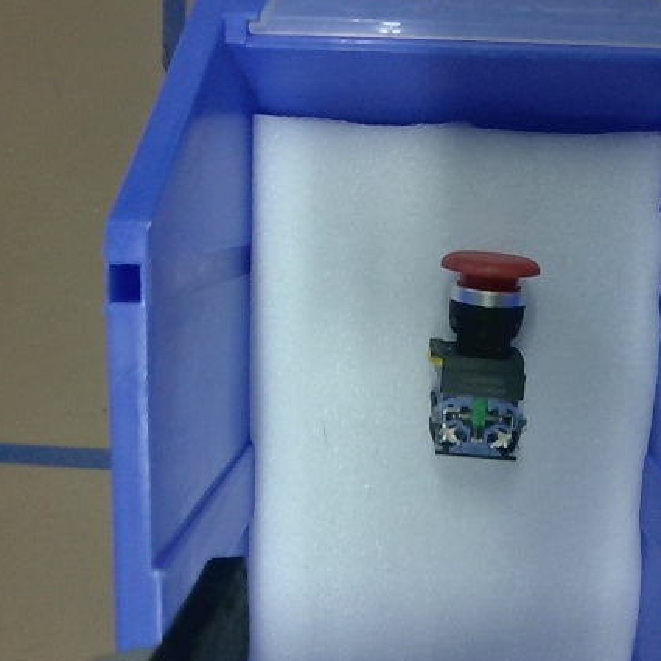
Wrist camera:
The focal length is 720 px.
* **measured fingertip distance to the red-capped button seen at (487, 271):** 5.1 inches
